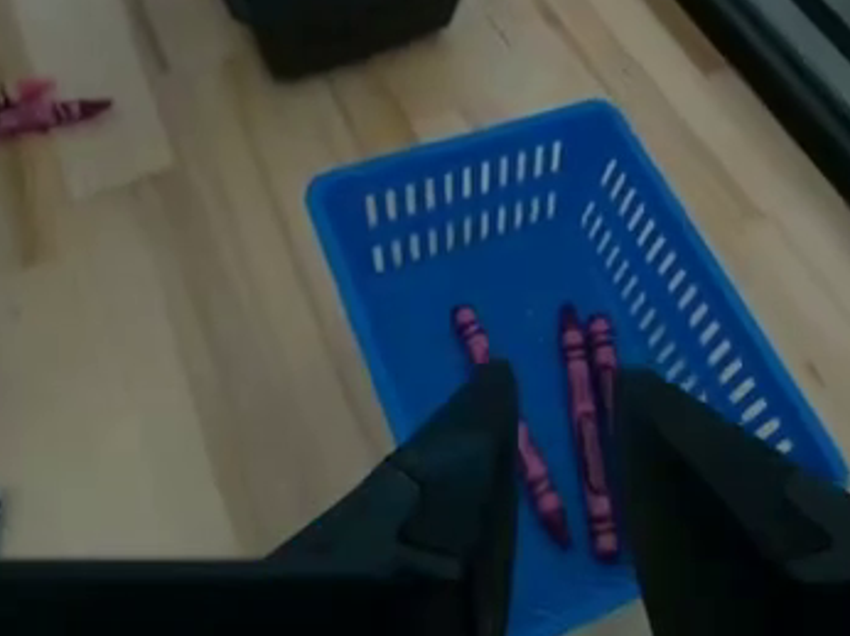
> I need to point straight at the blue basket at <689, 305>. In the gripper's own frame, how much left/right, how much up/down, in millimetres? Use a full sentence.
It's 53 millimetres to the right and 51 millimetres down in the gripper's frame.
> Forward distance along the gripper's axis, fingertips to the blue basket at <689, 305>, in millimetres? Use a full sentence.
In the gripper's forward direction, the gap from the tips to the blue basket at <689, 305> measures 147 millimetres.
